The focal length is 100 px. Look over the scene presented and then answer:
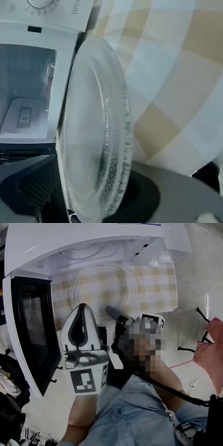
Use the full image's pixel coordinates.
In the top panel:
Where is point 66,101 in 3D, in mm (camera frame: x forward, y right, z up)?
(225, -107, 24)

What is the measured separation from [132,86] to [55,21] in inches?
5.83

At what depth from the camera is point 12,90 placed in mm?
304

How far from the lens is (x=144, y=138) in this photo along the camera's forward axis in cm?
8.8

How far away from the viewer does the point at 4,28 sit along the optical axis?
72 mm

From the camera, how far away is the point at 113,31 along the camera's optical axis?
0.367ft

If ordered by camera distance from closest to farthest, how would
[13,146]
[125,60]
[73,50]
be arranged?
[125,60]
[73,50]
[13,146]

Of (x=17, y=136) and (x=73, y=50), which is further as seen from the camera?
(x=17, y=136)

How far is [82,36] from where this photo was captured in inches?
7.16

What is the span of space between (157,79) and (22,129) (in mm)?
414

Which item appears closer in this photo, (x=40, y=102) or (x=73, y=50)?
(x=73, y=50)

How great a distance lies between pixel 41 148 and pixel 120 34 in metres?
0.352

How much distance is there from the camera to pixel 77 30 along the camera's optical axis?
13.3 centimetres

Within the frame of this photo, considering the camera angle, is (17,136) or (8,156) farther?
(17,136)

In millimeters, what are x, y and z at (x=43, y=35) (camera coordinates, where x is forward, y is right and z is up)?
(123, -111, 138)

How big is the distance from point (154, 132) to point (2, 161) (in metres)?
0.370

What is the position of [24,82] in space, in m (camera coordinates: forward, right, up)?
(0.327, -0.378, 0.131)

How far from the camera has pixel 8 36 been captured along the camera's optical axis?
0.086m

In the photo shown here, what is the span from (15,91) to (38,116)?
172 millimetres

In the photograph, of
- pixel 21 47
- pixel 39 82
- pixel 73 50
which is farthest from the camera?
pixel 39 82

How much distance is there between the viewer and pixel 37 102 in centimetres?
39.9

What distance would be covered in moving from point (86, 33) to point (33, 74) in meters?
0.335

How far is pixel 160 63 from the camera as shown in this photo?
2.92 inches
